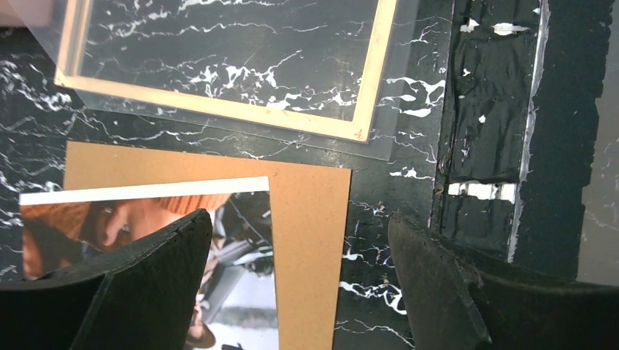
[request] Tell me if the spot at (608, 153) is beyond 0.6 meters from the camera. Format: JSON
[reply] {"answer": false}
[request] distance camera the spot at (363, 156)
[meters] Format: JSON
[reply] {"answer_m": 0.340}
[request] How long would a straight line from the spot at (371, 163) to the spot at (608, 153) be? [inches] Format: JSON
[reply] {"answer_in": 8.3}
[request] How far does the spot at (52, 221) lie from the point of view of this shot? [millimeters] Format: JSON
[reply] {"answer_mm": 450}
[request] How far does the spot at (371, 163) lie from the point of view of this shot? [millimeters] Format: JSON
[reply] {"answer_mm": 338}
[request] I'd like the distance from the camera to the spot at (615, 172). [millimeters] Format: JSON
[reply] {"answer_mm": 280}
